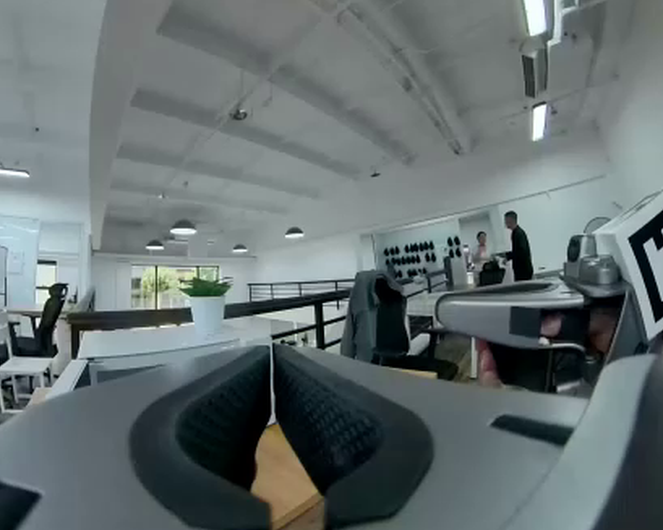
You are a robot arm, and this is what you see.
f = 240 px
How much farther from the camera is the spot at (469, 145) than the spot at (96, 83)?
approximately 452 cm
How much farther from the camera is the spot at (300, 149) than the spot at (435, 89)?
approximately 147 cm
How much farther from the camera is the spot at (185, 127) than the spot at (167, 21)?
approximately 178 cm
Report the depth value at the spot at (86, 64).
approximately 133 cm
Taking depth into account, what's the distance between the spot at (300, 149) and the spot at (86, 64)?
approximately 395 cm
